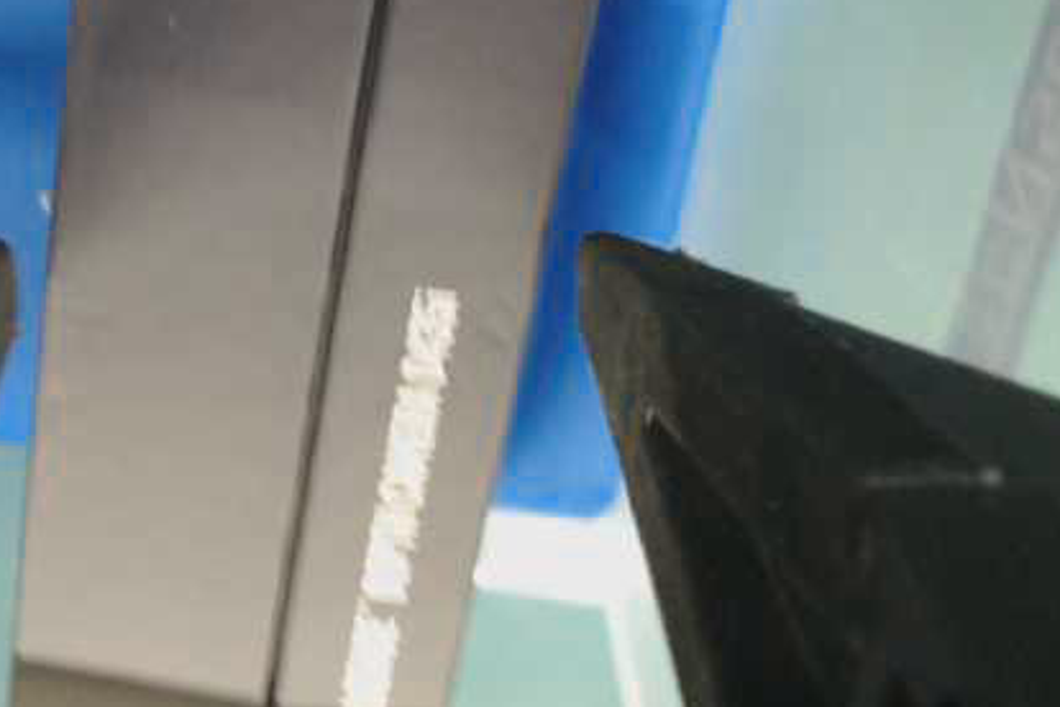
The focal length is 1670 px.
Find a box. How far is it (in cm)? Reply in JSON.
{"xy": [339, 88], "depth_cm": 16.8}
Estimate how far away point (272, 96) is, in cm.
16.9
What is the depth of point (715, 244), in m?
0.246
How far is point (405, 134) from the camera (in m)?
0.169
